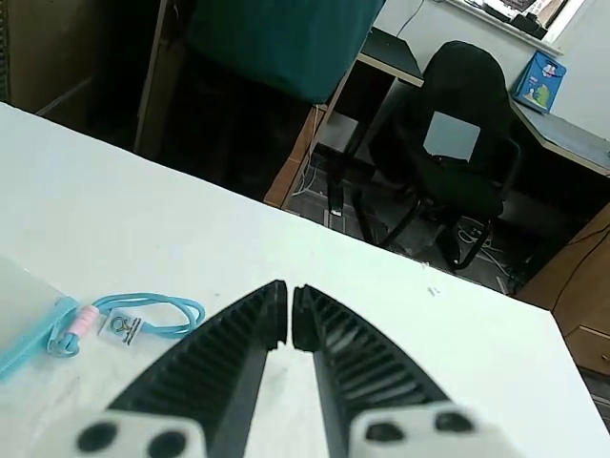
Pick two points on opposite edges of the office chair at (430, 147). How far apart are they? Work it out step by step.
Actual size ≈ 75.1 cm
Edge pixels: (381, 128), (514, 180)
Apparent size = sqrt((514 - 381)^2 + (180 - 128)^2) = 143 px
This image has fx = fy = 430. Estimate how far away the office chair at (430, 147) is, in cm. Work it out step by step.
Depth = focal length * actual size / apparent size = 430 * 75.1 / 143 = 225.8 cm
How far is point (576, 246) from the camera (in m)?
2.06
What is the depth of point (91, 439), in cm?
7.2
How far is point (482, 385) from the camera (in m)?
0.52
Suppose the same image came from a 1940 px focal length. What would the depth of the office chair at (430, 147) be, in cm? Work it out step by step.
Depth = focal length * actual size / apparent size = 1940 * 75.1 / 143 = 1018.8 cm
